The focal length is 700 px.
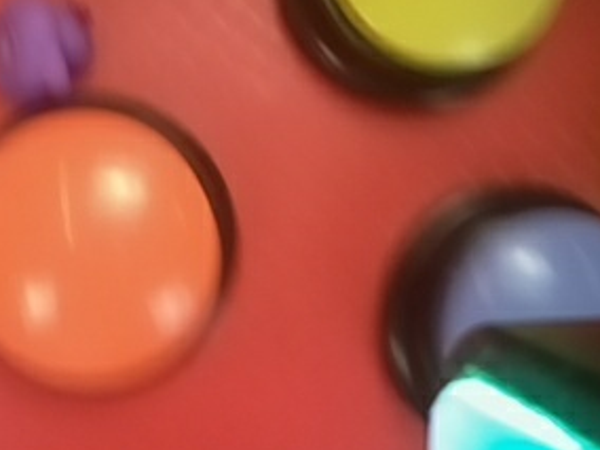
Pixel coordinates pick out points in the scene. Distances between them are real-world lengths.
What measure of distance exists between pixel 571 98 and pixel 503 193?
46mm

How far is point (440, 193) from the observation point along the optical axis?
0.251 metres

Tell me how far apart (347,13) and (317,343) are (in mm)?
109

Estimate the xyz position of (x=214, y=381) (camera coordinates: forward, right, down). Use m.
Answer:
(0.236, -0.028, 0.053)

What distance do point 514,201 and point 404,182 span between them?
36 millimetres

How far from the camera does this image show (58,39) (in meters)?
0.202

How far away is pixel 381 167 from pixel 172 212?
3.22 inches

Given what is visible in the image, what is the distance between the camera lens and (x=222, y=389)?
236 millimetres

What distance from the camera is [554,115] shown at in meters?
0.260

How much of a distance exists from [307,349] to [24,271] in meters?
0.100

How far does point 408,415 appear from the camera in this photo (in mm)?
250

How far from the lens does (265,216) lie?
23.9 centimetres

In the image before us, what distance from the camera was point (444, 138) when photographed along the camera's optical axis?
0.824ft

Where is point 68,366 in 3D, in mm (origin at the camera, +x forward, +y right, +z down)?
(194, -65, 41)

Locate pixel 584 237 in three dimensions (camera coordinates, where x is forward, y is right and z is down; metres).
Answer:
(0.226, 0.087, 0.004)

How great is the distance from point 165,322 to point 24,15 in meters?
0.102

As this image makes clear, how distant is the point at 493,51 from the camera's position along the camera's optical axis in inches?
8.41

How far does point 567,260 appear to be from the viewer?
22.3 cm
